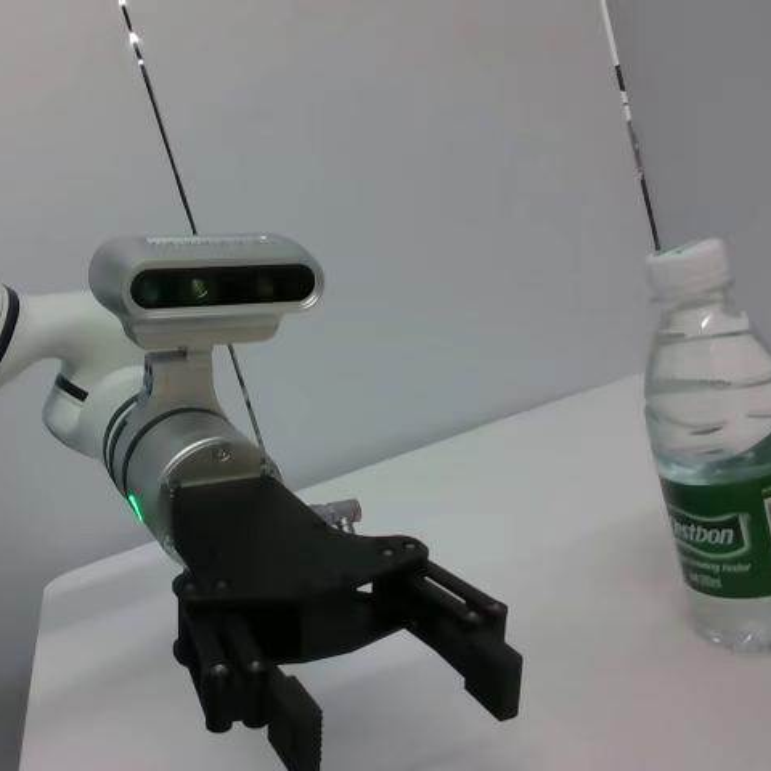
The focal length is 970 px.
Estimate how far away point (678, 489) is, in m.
0.427
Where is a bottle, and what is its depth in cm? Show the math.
Location: (723, 466)
Endpoints: (715, 240), (715, 643)
Size in the image = 643 - 240 = 403 px
Actual size: about 18.0 cm
Distance = focal length * actual size / size in the image = 970 * 18.0 / 403 = 43.3 cm
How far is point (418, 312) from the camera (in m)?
0.889
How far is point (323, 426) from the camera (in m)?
0.895
